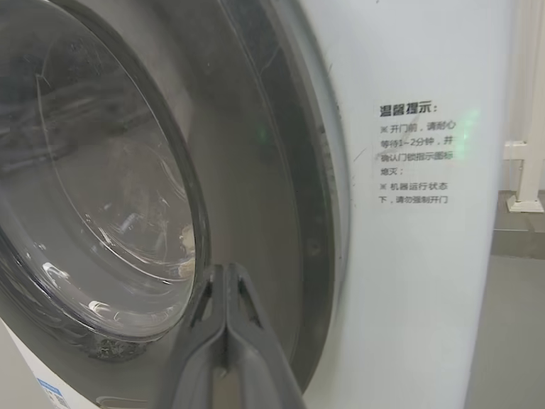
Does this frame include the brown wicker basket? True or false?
False.
From the camera, how far is the warning sticker in mm? Number only.
158
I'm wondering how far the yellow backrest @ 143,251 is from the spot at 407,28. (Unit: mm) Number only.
Can't see any yellow backrest.
